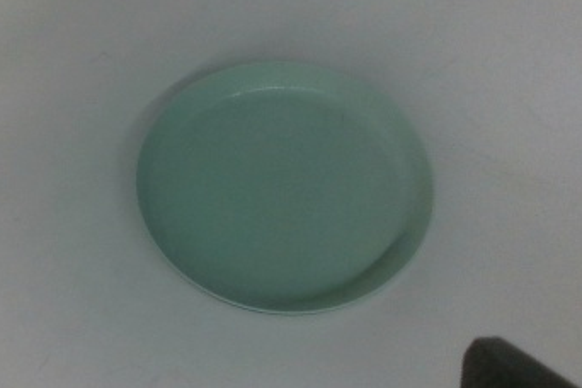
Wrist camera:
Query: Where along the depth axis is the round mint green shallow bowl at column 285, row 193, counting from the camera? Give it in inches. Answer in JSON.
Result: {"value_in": 19.6}
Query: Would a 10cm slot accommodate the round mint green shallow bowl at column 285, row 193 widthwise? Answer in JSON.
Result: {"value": false}
